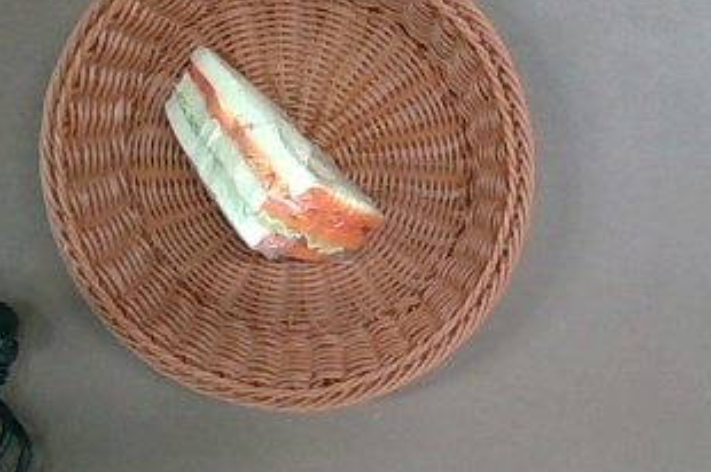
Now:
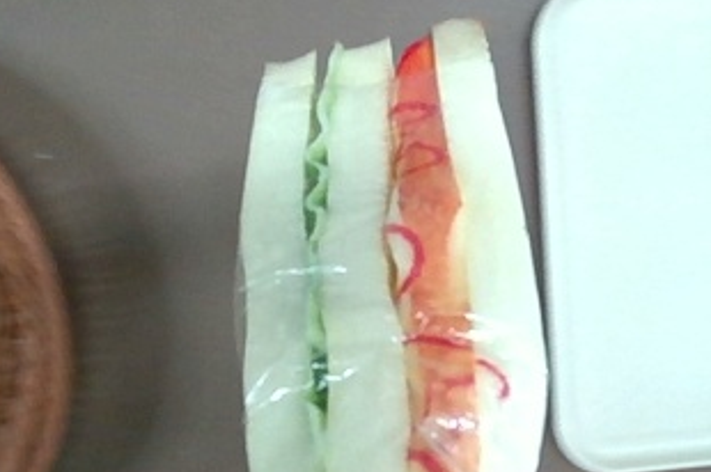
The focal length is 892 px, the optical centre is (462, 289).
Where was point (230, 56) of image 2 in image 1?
[664, 4]
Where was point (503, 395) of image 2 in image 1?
out of view
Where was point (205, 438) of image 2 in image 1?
[580, 310]
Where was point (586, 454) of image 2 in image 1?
out of view
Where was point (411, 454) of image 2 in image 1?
out of view
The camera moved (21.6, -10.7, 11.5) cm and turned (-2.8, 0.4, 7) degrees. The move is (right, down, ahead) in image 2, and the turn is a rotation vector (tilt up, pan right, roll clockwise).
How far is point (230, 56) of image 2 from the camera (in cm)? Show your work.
Same point in image 1: (664, 4)
Lens distortion: small
Corrected for the turn = (664, 4) rotated by (2.8, -0.4, -7) degrees = (622, -67)
Shift in x = 622 - 230 = 392 px
Pixels from centre = 622 - 462 = 160 px
Depth = (focal length × move right - pixels from centre × move ahead) / shift = (892 × 21.6 - 160 × 11.5) / 392 = (19267.2 - 1840) / 392 = 17427.2 / 392 = 44.5 cm
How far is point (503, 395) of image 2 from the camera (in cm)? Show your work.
Same point in image 1: out of view, so can't triangulate
Depth by eye ≈ 14.1 cm
